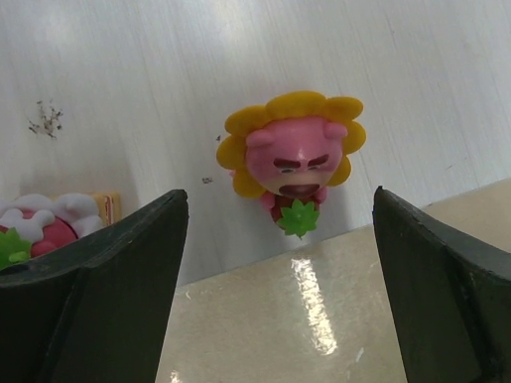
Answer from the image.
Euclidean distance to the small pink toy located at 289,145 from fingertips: 3 cm
